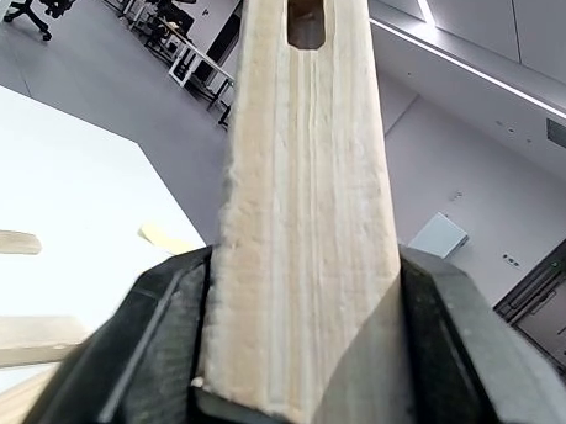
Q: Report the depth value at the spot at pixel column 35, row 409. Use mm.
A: Roughly 52 mm from the viewpoint.
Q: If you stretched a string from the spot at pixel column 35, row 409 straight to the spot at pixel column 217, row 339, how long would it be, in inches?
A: 1.1 in
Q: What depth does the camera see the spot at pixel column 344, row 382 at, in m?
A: That's 0.066 m.
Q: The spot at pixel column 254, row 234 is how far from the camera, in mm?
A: It's 81 mm away.
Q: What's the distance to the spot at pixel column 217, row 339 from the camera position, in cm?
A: Estimated at 7.0 cm.
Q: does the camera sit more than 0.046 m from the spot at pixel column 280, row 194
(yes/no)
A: yes
